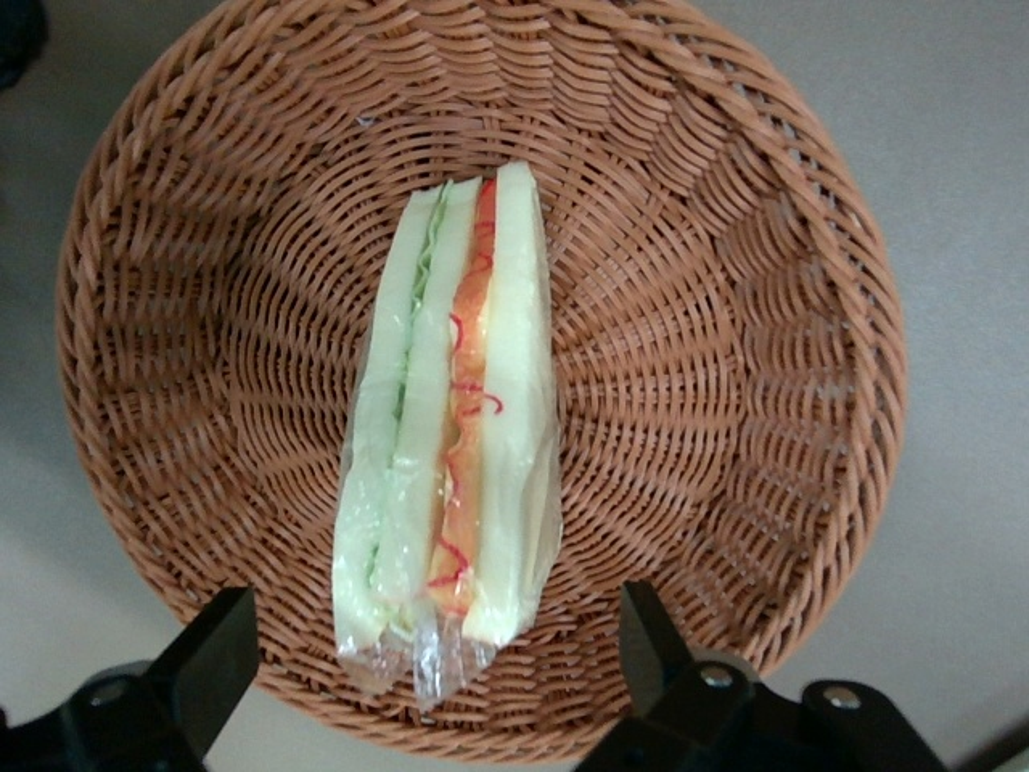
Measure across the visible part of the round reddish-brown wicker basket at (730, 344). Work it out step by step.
Real size ≈ 28.8 cm
Edge pixels: (65, 380), (904, 380)
Size in pixels = 904 − 65 = 839 px
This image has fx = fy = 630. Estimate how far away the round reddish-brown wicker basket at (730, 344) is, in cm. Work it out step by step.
Depth = focal length × real size / size in pixels = 630 × 28.8 / 839 = 21.6 cm
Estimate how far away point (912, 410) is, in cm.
24.5
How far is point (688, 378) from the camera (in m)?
0.237
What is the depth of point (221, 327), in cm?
26.1
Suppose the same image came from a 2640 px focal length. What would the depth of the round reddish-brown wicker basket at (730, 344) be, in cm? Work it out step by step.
Depth = focal length × real size / size in pixels = 2640 × 28.8 / 839 = 90.6 cm
